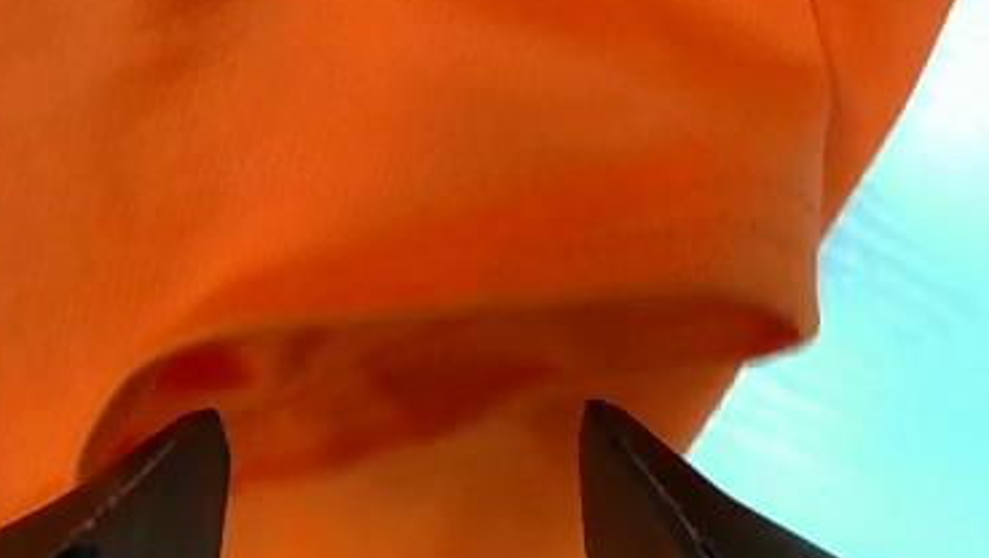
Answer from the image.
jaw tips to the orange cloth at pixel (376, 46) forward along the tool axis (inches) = 1.4
